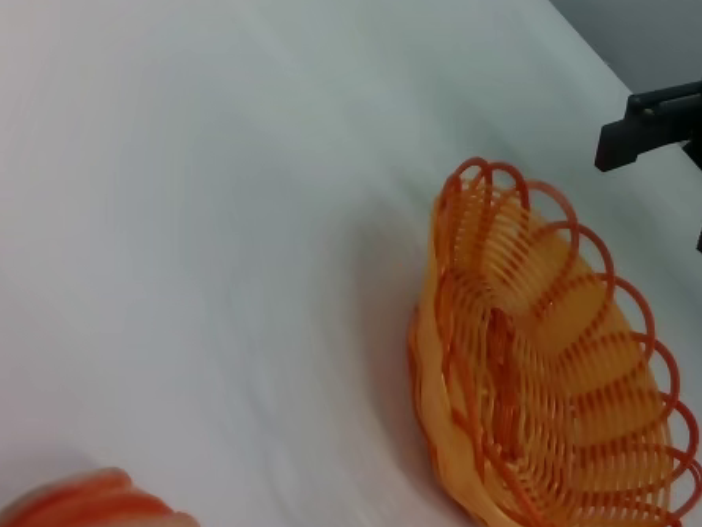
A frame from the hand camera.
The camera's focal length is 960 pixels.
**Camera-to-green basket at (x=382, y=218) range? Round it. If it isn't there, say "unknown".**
unknown

